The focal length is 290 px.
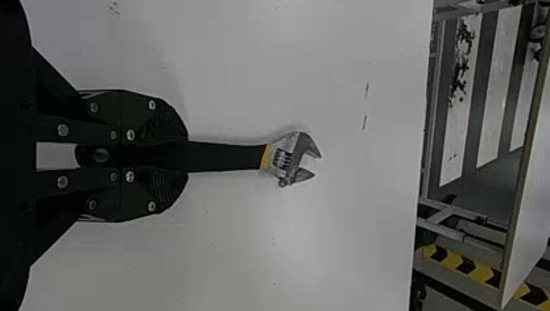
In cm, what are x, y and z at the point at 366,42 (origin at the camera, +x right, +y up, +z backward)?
(9.9, 12.3, -30.9)

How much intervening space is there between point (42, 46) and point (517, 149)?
172.73 inches

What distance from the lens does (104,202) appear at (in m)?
0.137

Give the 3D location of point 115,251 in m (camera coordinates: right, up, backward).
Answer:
(-0.109, -0.066, -0.195)

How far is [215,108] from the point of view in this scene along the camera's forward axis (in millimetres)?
220

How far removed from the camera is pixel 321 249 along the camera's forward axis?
0.327 meters

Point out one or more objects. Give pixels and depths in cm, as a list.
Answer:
- black handle (227, 157): 21.4 cm

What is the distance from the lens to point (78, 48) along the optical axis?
0.163 metres

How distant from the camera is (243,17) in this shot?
22.0cm

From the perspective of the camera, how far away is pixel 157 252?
0.213m

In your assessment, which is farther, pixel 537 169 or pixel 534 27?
pixel 534 27

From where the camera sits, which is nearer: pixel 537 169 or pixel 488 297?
pixel 537 169

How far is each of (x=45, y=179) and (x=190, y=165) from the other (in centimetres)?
8.9

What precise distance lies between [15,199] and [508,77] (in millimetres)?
3572

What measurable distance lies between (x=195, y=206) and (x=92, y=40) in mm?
130

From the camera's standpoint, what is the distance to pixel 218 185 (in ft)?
0.764

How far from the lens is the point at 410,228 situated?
0.450 m

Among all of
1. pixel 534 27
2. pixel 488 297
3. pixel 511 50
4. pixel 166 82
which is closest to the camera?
pixel 166 82
